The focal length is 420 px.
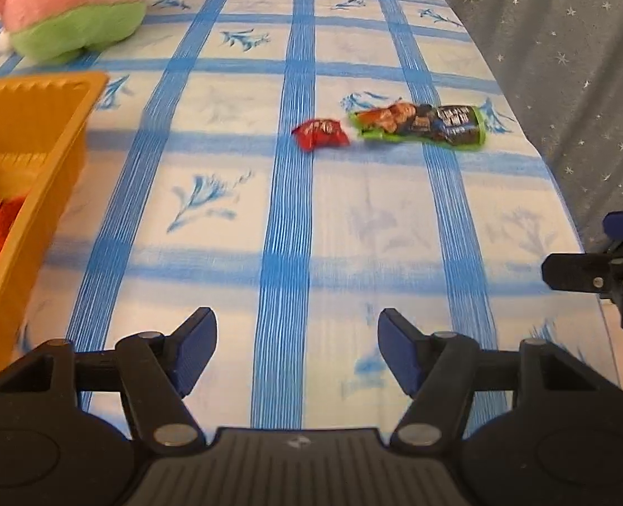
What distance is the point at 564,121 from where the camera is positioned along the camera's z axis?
801 mm

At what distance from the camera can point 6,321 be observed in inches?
7.29

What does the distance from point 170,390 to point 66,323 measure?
0.18 metres

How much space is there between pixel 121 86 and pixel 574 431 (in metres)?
0.40

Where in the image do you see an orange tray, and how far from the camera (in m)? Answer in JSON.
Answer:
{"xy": [47, 174], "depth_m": 0.197}

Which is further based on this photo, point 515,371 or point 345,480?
point 515,371

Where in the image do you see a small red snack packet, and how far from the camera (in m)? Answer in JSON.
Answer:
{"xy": [320, 134], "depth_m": 0.299}

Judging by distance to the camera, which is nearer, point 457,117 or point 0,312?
point 0,312

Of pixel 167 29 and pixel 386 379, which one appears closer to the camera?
pixel 386 379

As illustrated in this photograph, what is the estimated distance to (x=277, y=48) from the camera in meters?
0.38

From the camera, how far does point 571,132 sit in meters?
0.85

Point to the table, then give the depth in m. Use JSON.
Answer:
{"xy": [365, 224], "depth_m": 0.273}

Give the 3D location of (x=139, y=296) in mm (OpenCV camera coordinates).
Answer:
(-102, 27, 232)

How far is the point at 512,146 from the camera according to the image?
327 mm

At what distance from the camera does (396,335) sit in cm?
11.8

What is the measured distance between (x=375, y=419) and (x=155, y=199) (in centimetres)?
20.0

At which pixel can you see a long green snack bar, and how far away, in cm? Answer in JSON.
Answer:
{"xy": [421, 124], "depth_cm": 30.5}

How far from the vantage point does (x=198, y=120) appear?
31.5cm

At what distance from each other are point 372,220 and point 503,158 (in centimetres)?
14.1

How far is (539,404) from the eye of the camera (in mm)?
65

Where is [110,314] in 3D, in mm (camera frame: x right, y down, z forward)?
(-118, 38, 224)
